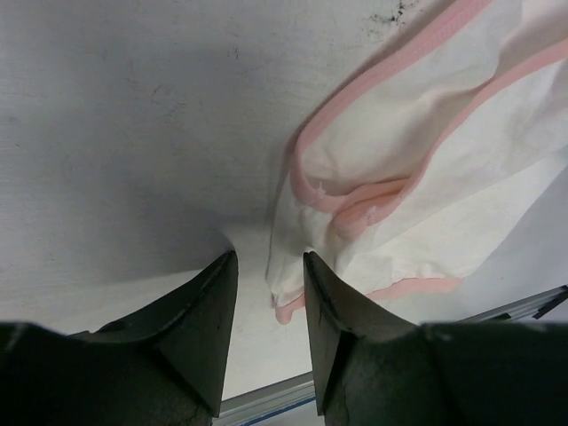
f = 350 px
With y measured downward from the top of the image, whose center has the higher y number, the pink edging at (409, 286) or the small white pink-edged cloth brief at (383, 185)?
the pink edging

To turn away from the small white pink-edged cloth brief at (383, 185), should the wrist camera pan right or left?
left

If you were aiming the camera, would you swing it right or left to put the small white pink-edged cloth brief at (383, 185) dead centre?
right

